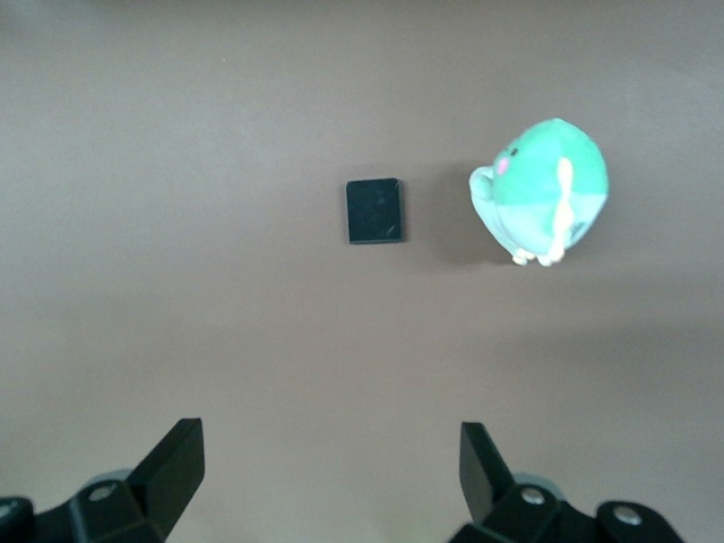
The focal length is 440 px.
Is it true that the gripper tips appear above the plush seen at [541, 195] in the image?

No.

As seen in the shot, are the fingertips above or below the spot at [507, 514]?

In the shot, the fingertips are above the spot at [507, 514].

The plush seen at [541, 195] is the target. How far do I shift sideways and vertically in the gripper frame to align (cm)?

Go 17.2cm to the right and 10.3cm up.

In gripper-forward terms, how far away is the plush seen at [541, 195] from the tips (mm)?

241mm.

